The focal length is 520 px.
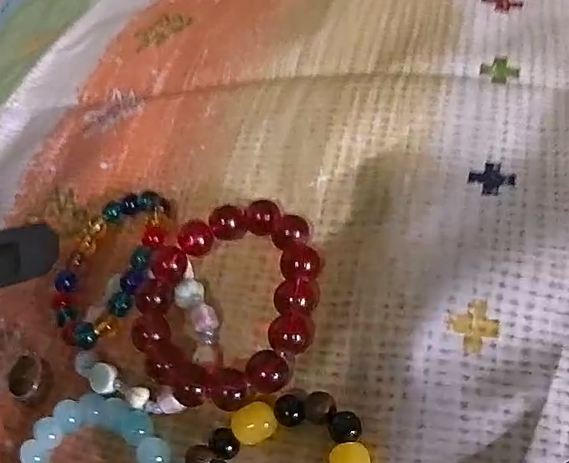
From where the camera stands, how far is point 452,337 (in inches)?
5.64

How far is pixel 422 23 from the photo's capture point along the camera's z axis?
0.738 ft

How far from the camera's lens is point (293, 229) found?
0.176 m

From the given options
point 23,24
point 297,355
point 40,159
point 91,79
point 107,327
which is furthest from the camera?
point 23,24

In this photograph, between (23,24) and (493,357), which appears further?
(23,24)

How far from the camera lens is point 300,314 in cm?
16.2

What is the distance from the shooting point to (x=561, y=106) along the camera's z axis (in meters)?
0.177

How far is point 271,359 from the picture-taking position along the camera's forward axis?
15.4 cm

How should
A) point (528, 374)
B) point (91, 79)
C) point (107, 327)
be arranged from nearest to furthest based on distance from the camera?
point (528, 374), point (107, 327), point (91, 79)

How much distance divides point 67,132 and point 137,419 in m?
0.173

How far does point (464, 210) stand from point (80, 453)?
6.23 inches

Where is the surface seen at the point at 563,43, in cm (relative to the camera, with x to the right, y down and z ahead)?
(11.7, -9.1, 19.7)

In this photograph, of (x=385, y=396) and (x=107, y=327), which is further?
(x=107, y=327)

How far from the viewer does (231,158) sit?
0.692 feet

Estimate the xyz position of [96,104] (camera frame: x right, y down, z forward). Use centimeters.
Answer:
(-10.7, -7.4, 27.1)

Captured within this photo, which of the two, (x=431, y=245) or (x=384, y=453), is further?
(x=431, y=245)

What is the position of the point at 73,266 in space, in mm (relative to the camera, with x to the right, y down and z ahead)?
(-92, 11, 210)

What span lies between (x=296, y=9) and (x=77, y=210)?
0.485ft

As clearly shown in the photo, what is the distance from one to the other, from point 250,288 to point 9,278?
8.3 cm

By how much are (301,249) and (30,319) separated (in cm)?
12.5

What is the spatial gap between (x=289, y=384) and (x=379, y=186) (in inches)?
2.96

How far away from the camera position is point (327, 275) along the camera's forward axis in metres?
0.168

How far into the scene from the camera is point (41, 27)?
0.369 m
